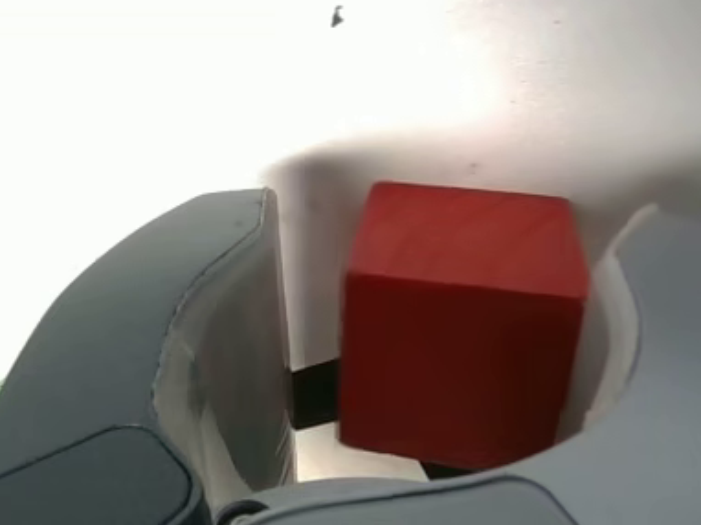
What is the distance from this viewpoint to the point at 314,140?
0.155 meters

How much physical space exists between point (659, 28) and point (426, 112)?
1.72 inches

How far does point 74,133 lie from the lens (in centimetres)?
16.3

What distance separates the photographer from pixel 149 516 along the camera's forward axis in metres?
0.065

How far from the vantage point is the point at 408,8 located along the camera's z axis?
139mm

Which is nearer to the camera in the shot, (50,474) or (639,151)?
(50,474)

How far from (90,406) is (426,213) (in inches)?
3.25

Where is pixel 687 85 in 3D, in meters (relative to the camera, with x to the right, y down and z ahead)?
(0.061, -0.032, 0.138)

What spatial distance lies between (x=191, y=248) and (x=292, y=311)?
0.254 ft

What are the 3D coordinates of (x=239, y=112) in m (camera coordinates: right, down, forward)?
(-0.024, -0.033, 0.154)

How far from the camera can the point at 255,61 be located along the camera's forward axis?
0.148m

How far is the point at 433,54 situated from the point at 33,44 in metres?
0.089

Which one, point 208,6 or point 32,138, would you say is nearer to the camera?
point 208,6

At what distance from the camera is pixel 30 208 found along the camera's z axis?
176mm

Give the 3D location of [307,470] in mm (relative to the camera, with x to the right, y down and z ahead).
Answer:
(-13, 59, 203)

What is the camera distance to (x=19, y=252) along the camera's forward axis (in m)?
0.183

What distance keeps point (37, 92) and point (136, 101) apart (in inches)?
0.99

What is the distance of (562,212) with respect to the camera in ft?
0.476

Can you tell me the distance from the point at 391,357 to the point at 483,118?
0.054 m

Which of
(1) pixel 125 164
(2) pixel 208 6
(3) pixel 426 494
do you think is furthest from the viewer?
(1) pixel 125 164

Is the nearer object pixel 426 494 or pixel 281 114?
pixel 426 494

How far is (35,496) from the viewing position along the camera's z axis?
67 millimetres

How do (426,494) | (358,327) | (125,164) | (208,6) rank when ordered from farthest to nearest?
1. (125,164)
2. (208,6)
3. (358,327)
4. (426,494)
